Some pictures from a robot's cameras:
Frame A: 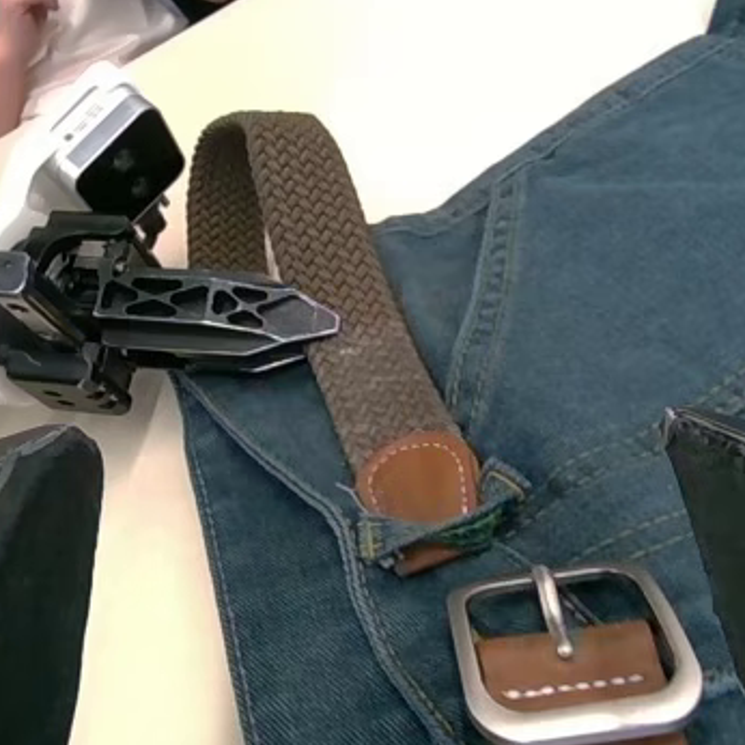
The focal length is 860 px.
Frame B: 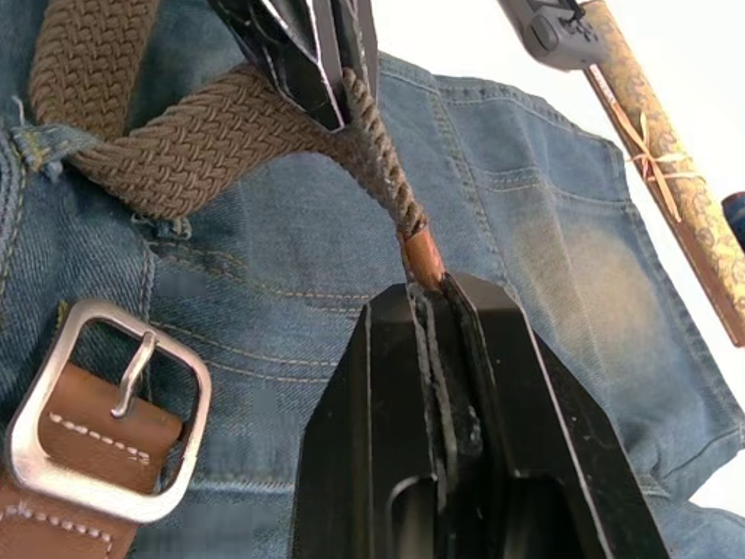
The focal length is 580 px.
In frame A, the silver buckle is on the right.
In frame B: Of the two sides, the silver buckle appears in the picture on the left.
